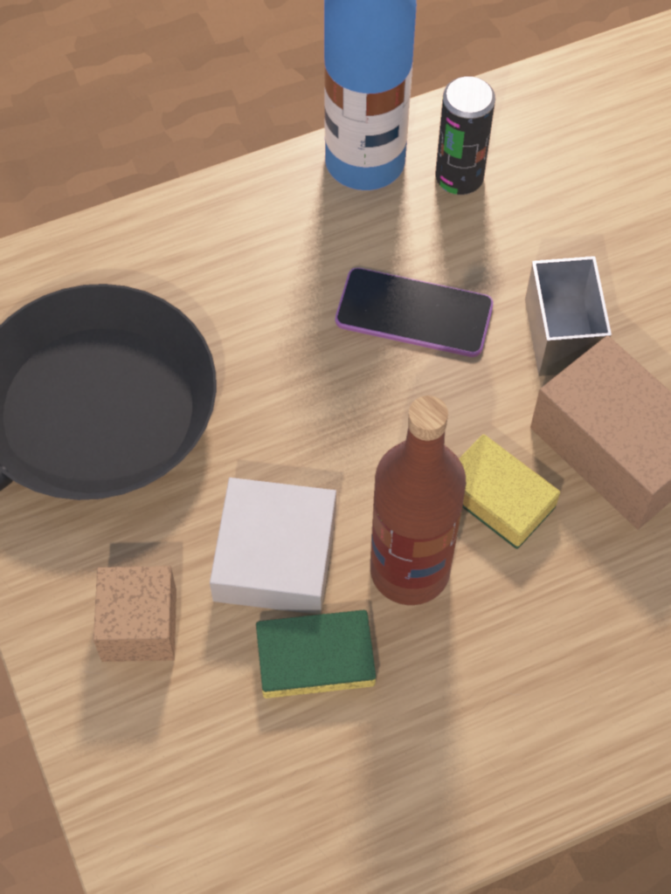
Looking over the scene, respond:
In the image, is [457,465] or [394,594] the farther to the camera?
[394,594]

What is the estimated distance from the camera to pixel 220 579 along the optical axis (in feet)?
4.50

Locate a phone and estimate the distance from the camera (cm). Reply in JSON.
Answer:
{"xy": [414, 312], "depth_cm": 154.7}

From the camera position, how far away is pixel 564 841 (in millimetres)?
1308

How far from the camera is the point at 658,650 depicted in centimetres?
138.8

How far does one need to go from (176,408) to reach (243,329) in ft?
0.37

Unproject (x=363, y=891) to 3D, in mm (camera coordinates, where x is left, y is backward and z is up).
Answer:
(-24, -1287, -377)

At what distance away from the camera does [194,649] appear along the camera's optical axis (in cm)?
138.7

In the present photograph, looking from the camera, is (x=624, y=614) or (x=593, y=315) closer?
(x=624, y=614)

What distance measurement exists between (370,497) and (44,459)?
318 millimetres

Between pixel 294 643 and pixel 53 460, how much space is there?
1.008 feet

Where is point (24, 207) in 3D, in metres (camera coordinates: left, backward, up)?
(0.558, -2.722, 0.430)

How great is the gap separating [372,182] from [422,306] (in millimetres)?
162

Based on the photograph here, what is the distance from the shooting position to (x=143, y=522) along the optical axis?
56.94 inches

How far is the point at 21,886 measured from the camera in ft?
7.12

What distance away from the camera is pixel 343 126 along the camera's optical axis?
154.6 centimetres

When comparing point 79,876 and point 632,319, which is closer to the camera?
point 79,876

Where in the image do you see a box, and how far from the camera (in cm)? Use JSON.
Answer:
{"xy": [135, 614], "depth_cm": 134.1}

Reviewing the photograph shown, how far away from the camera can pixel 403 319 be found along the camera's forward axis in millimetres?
1543
